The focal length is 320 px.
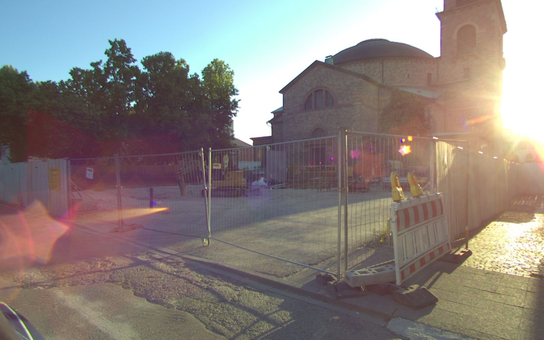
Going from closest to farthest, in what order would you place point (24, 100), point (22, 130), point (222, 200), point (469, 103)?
point (222, 200) → point (24, 100) → point (22, 130) → point (469, 103)

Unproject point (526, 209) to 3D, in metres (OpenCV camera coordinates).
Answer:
(10.17, 1.54, 12.58)

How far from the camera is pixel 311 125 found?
55.9 m

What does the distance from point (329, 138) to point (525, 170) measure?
1316 inches

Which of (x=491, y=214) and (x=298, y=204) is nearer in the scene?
(x=491, y=214)

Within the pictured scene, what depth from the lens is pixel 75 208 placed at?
1080cm

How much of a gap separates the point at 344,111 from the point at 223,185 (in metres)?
37.7

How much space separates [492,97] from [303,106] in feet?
101

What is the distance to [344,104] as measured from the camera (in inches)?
2035

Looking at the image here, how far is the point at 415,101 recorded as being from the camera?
37.3 m

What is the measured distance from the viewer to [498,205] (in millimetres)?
11270

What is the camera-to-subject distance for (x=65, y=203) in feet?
35.9

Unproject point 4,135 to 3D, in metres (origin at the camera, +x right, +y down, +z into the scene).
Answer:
(-19.86, -2.50, 24.30)

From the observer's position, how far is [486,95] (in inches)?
2036

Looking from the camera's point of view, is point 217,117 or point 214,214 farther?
point 217,117

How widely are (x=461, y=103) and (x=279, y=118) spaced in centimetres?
3435

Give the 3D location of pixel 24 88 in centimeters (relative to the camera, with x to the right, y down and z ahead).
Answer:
(-2275, -729, 3007)

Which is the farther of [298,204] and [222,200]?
[222,200]

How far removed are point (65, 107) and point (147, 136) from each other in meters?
9.45

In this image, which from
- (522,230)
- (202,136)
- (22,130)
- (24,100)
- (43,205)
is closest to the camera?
(522,230)

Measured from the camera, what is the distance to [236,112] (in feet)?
205

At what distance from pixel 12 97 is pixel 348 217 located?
2910 centimetres

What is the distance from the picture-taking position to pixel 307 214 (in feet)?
33.0
